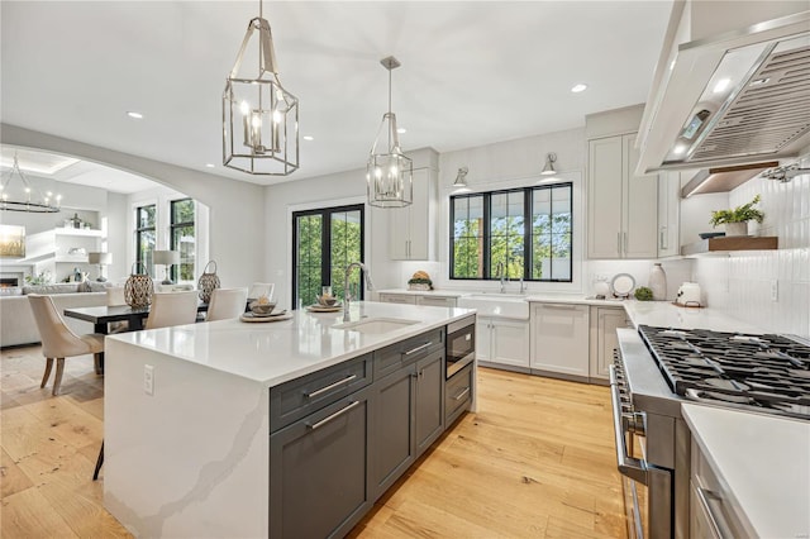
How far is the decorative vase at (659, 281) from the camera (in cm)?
358.8
